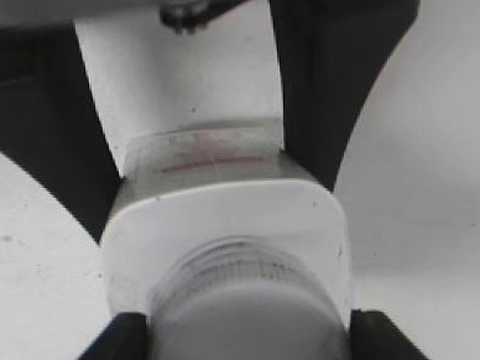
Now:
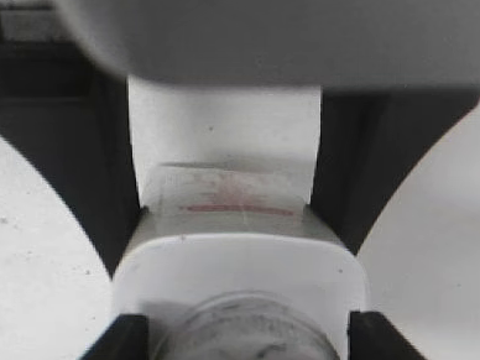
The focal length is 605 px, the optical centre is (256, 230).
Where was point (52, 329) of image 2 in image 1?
[75, 337]
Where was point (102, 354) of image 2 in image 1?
on the gripper
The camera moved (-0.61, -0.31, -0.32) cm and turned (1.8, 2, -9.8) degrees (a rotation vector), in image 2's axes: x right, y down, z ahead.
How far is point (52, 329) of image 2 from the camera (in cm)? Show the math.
Match in image 1: (75, 337)
Lens distortion: small
Corrected for the turn = (75, 337) rotated by (-1.8, -2, 9.8) degrees = (33, 323)
Disparity in x = 33 - 52 = -19 px
Pixels from centre = 33 - 256 = -223 px
Depth = (focal length × move right - pixels from centre × move ahead) / disparity = (605 × (-0.61) - (-223) × (-0.32)) / (-19) = (-369.05 - 71.36) / (-19) = -440.41 / (-19) = 23.2 cm
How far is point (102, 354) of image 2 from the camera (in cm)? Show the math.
Match in image 1: it moves with the camera, so can't triangulate
Depth ≈ 9.8 cm
